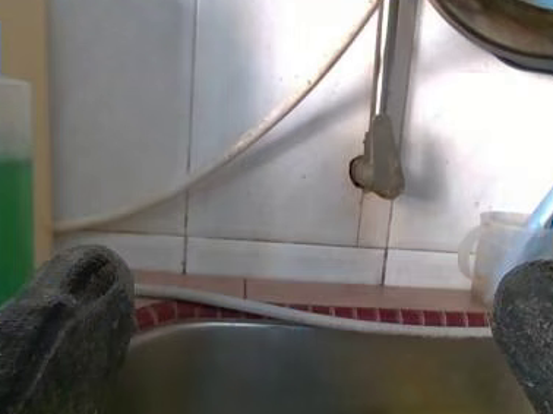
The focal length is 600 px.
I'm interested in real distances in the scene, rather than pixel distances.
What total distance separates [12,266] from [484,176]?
428 mm

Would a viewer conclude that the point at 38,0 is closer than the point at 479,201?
Yes

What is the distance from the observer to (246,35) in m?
0.521

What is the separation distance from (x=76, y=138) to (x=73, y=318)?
479mm

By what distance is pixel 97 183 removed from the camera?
533 millimetres

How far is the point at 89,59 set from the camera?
514mm

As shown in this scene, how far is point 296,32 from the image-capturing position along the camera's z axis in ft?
1.716

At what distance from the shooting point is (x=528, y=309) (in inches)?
3.69

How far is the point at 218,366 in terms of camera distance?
1.559 feet

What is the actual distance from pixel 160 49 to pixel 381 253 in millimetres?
277

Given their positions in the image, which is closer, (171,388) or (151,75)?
(171,388)

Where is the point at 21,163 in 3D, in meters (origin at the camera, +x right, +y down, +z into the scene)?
(-0.126, -0.022, 0.290)

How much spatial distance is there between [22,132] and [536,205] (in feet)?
1.535

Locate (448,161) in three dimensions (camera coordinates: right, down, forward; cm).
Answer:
(16.1, -4.2, 55.5)

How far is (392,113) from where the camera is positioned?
0.542 meters

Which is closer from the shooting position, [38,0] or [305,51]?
[38,0]

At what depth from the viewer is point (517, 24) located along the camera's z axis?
1.585 ft

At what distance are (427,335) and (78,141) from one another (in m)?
0.345

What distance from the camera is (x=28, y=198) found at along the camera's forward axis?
30.1cm

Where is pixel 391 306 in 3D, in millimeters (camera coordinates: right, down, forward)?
(101, 88, 518)
